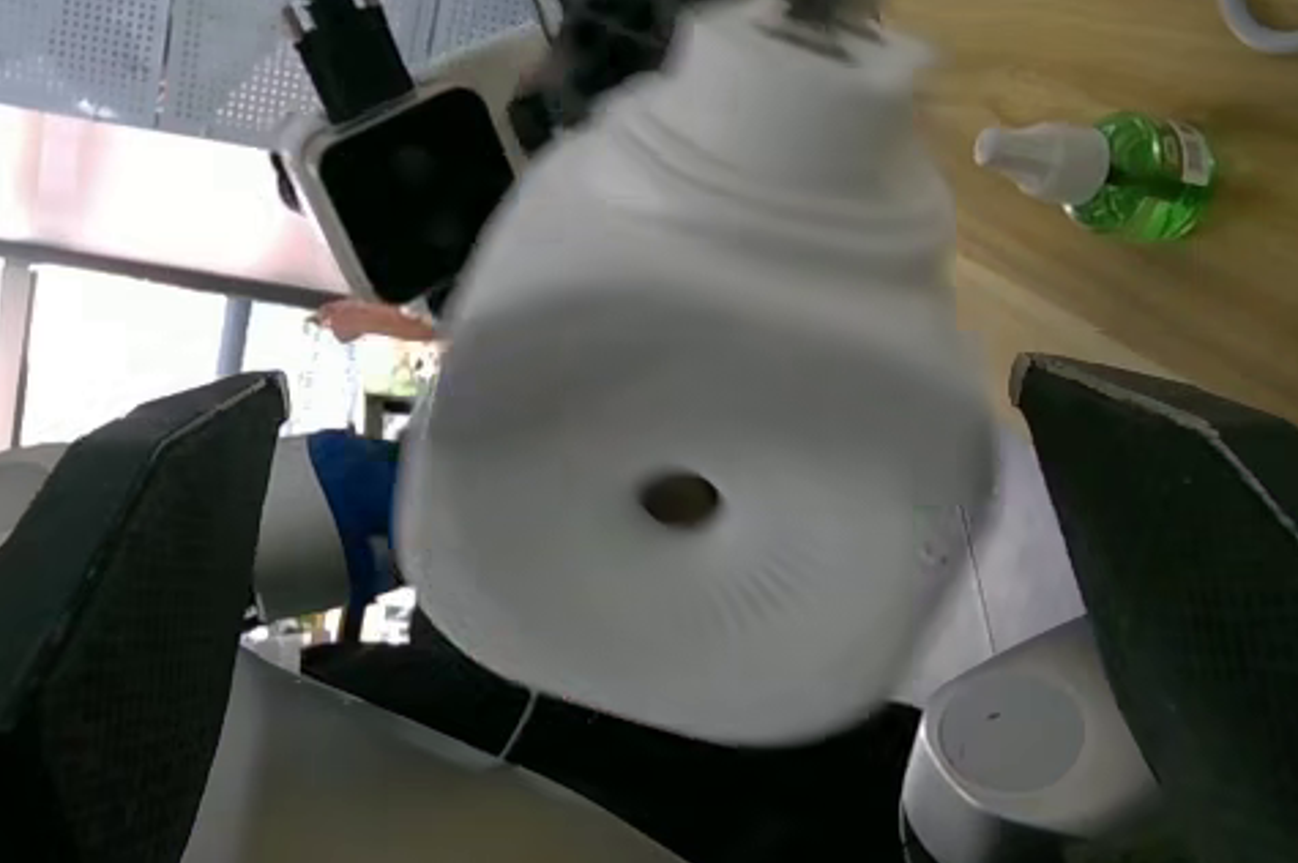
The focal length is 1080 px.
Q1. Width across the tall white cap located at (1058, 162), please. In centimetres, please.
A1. 2.5

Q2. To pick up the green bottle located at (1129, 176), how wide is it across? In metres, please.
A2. 0.038

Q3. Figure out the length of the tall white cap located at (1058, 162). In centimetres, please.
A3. 4.5

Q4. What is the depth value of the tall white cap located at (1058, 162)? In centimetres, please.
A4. 36.3

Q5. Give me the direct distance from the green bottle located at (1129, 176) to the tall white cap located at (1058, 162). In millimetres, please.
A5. 28

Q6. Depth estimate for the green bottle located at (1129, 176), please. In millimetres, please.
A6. 369

